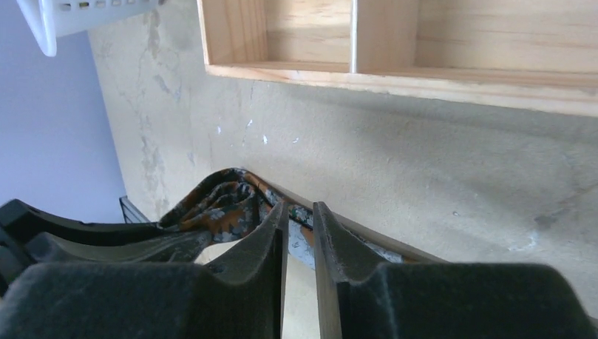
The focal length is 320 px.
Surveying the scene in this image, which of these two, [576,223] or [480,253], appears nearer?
[576,223]

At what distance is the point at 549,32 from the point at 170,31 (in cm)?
32.0

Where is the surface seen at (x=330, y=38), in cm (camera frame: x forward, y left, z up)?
(18.2, -1.8, 7.4)

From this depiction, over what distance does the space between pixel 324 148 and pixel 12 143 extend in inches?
23.12

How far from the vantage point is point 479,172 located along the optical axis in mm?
145

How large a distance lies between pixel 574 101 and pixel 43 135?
70.0 cm

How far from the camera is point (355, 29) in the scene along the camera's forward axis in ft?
0.377

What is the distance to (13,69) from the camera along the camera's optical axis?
50.7cm

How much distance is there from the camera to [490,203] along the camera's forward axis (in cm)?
14.5

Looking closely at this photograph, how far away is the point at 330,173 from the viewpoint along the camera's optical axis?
0.216m

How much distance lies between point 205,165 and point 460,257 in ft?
0.881

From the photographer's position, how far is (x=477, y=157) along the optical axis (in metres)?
0.144

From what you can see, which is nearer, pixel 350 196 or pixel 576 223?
pixel 576 223

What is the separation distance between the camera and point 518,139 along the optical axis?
13.1 cm

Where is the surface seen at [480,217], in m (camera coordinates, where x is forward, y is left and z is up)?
(0.150, -0.087, -0.023)

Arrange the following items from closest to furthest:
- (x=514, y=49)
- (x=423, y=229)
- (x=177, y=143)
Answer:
(x=514, y=49) < (x=423, y=229) < (x=177, y=143)

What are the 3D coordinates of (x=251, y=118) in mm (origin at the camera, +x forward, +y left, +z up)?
(265, 39, 42)

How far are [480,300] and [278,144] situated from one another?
22.2 cm

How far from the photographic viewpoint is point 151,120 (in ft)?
1.426

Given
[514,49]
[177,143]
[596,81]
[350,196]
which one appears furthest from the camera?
[177,143]

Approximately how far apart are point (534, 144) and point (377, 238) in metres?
0.102

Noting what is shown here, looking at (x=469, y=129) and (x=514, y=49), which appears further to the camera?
(x=469, y=129)

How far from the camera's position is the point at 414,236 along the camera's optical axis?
18.1 cm
